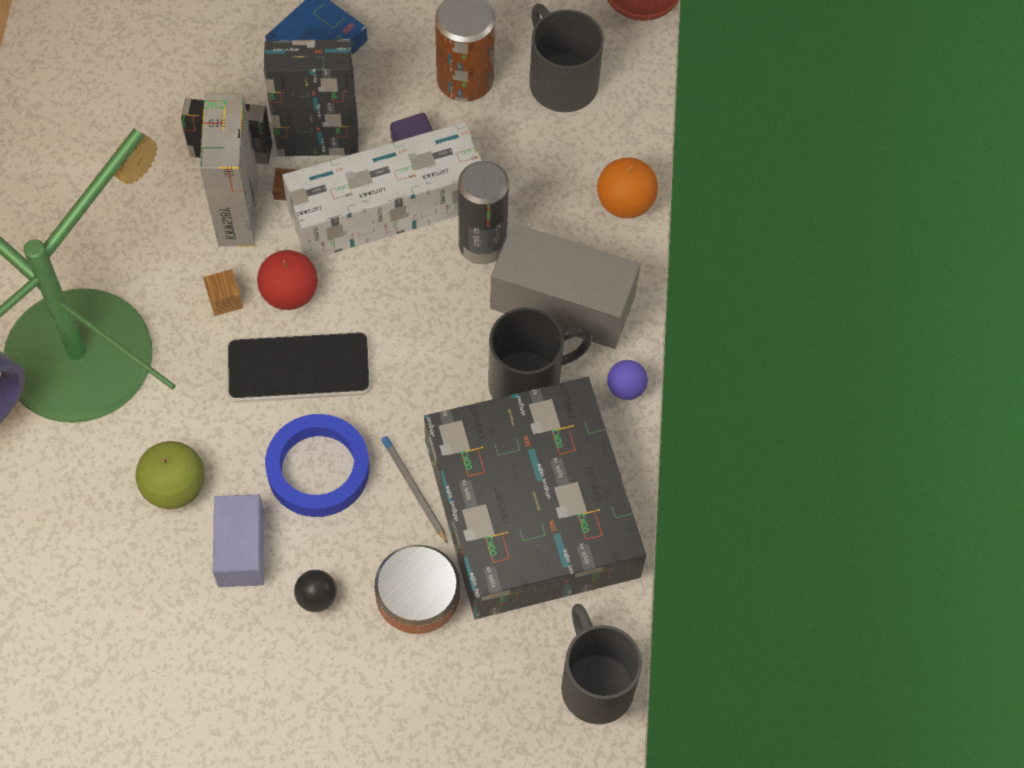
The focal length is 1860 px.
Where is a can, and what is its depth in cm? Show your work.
Pixel: (482, 211)
Edges: (458, 212), (507, 212)
Size in pixels = 507 − 458 = 49 px
Actual size ≈ 5.2 cm
Distance from the camera = focal length × actual size / size in pixels = 1860 × 5.2 / 49 = 197.4 cm
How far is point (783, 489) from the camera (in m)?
2.85
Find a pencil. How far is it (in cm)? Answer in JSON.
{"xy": [414, 487], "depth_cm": 191.3}
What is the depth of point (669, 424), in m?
2.90
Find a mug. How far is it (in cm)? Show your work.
Pixel: (599, 670)
Edges: (594, 723), (608, 625)
Size in pixels = √((608 − 594)² + (723 − 625)²) = 99 px
Actual size ≈ 9.9 cm
Distance from the camera = focal length × actual size / size in pixels = 1860 × 9.9 / 99 = 186.0 cm
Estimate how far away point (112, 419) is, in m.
1.95
